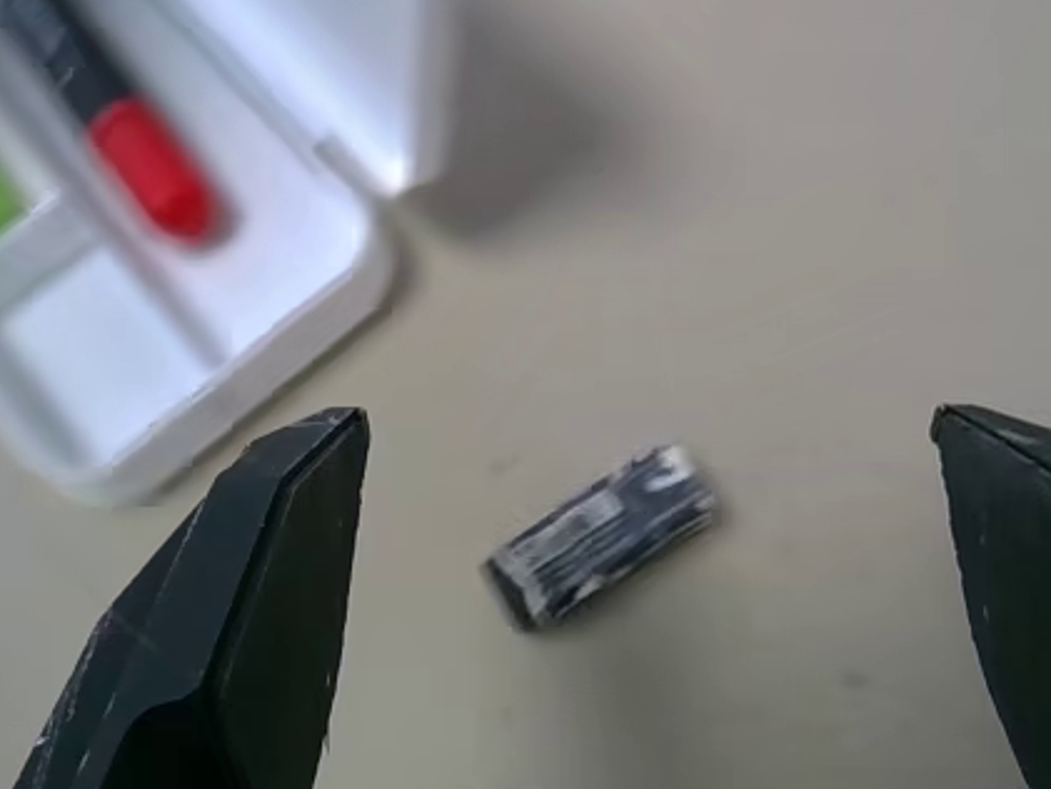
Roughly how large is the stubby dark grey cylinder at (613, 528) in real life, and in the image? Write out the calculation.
Real size ≈ 4.3 cm
Edges: (503, 600), (702, 471)
Size in the image = √((702 - 503)² + (600 - 471)²) = 237 px
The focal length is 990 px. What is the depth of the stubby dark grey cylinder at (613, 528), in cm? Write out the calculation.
Distance = focal length × real size / size in the image = 990 × 4.3 / 237 = 18.0 cm
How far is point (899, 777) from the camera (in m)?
0.169
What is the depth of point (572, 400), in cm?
19.9
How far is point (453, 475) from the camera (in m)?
0.196
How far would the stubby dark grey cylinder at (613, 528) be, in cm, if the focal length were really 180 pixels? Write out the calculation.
Distance = focal length × real size / size in the image = 180 × 4.3 / 237 = 3.3 cm
